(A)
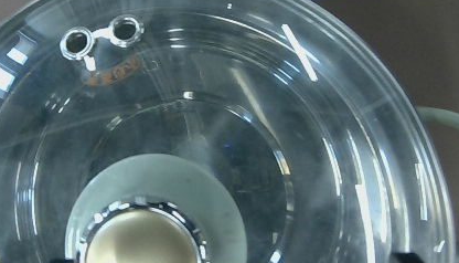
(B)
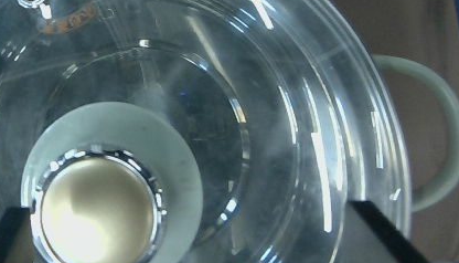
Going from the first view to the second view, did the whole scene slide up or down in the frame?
Up

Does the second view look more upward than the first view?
No

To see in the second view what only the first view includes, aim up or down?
Up

